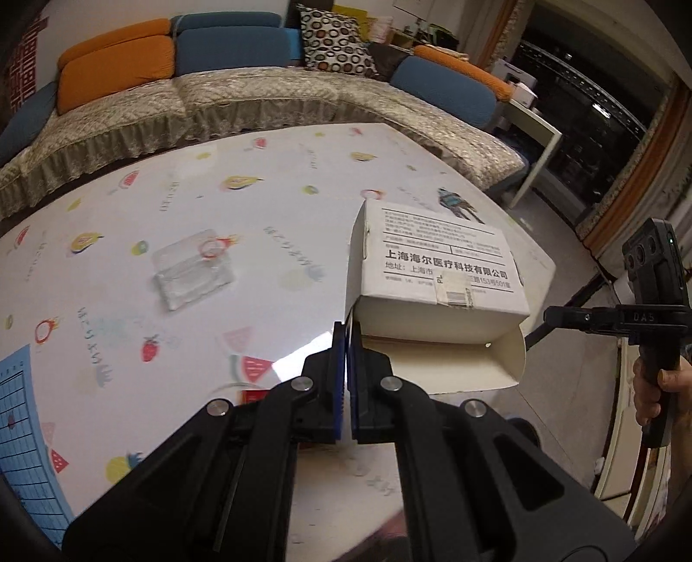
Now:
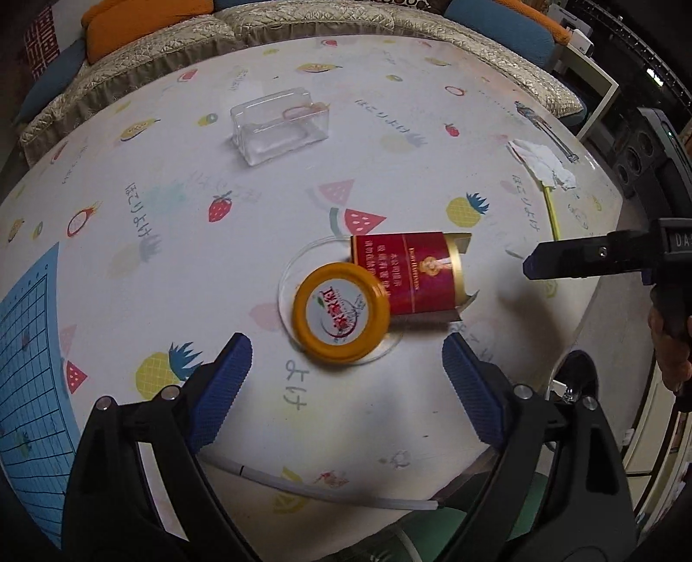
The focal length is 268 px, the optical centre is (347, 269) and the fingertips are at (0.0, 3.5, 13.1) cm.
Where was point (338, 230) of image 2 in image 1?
[237, 376]
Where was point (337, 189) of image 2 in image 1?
[238, 337]
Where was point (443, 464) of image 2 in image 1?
[333, 544]
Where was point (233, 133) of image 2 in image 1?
[157, 272]
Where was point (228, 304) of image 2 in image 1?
[161, 429]
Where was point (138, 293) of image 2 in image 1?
[98, 411]
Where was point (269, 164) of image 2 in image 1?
[187, 308]
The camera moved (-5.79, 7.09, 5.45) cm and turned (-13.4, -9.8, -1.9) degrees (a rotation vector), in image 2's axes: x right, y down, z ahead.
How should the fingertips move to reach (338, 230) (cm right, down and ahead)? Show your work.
Match in image 1: (237, 376)
Lens distortion: too large to triangulate
Depth ≈ 19.9 cm
Right of the camera = (x - centre x) * depth / focal length = (338 - 347) * 19.9 / 268 = -0.7 cm
Down from the camera = (y - centre y) * depth / focal length = (230 - 269) * 19.9 / 268 = -2.9 cm
From the fingertips = (right, down, depth) - fingertips = (-0.7, -2.9, 19.9) - (0.0, 3.5, 13.1) = (-0.7, -6.4, 6.8) cm
If I closed now, would that point be between the fingertips? no
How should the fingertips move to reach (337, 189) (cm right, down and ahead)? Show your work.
Match in image 1: (238, 337)
Lens distortion: too large to triangulate
Depth ≈ 21.6 cm
Right of the camera ≈ -0.8 cm
Down from the camera ≈ -6.7 cm
From the fingertips = (right, down, depth) - fingertips = (-0.8, -6.7, 21.6) - (0.0, 3.5, 13.1) = (-0.8, -10.2, 8.5) cm
If I closed now, would that point be between the fingertips? no
